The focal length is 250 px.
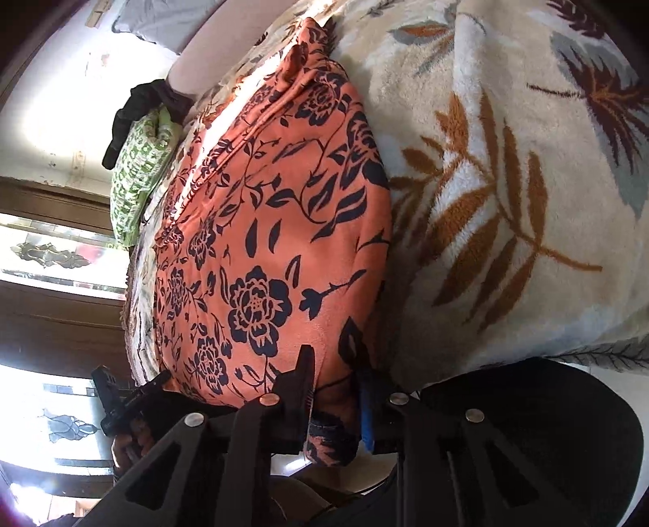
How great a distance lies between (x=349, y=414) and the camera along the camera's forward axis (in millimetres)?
107

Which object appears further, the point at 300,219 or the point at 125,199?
the point at 125,199

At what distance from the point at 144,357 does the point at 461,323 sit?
0.626 meters

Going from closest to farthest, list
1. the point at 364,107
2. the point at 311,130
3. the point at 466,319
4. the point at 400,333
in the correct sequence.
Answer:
1. the point at 466,319
2. the point at 400,333
3. the point at 364,107
4. the point at 311,130

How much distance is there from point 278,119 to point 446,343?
24.8 cm

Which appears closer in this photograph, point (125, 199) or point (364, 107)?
point (364, 107)

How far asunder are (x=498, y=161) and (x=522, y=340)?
0.083 metres

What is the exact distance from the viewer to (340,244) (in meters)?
0.132

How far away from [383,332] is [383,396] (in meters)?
0.053

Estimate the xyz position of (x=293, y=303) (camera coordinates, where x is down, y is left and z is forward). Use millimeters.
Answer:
(11, 22, 152)

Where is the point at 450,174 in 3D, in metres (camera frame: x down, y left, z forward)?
(-0.053, -0.057, 0.101)

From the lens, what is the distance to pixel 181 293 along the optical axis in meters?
0.285

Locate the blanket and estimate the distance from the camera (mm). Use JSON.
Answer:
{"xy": [507, 163], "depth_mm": 87}

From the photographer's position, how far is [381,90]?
0.440ft

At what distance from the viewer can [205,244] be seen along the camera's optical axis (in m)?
0.245

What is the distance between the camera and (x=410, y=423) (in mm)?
62

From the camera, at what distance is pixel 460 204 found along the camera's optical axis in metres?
0.099

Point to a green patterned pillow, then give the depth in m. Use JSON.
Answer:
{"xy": [137, 169], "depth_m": 0.523}

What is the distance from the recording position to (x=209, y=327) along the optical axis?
0.225 metres
